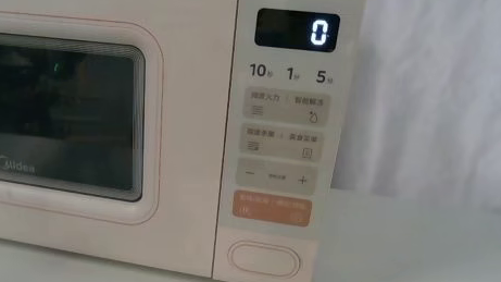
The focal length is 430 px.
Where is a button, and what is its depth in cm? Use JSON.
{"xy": [268, 259], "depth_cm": 34.5}
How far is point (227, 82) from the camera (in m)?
0.301
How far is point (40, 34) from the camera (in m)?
0.316
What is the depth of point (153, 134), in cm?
33.0
